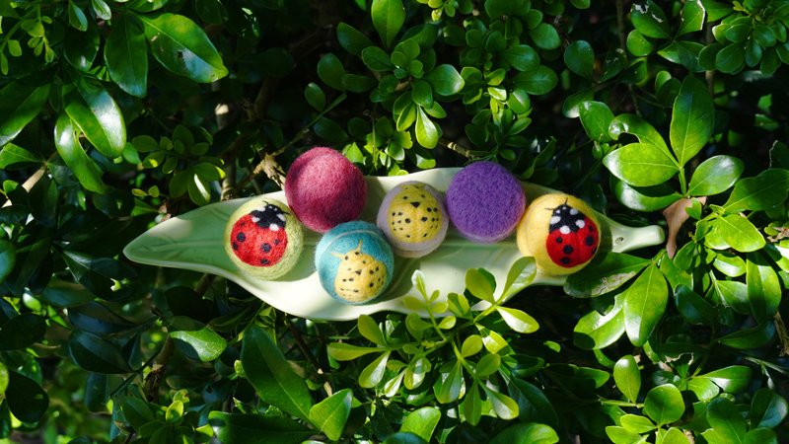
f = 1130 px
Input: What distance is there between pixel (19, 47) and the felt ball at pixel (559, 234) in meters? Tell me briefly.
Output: My estimate is 0.212 m.
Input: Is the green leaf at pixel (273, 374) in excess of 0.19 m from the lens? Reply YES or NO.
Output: YES
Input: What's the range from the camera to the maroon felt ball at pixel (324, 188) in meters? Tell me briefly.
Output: About 0.445 m from the camera.
